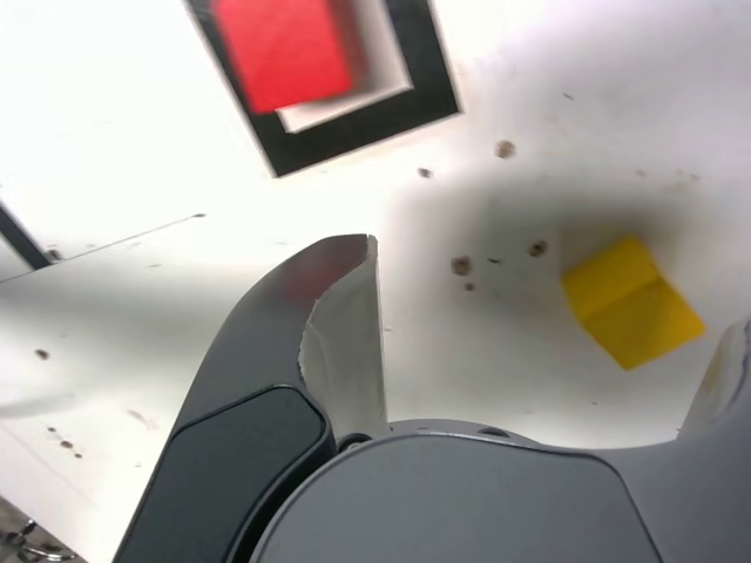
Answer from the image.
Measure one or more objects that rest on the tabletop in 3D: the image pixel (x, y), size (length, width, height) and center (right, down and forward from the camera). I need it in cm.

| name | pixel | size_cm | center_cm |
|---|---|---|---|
| yellow block | [620, 296] | [4.1, 3.9, 4.1] | [12.1, 0.8, 21.9] |

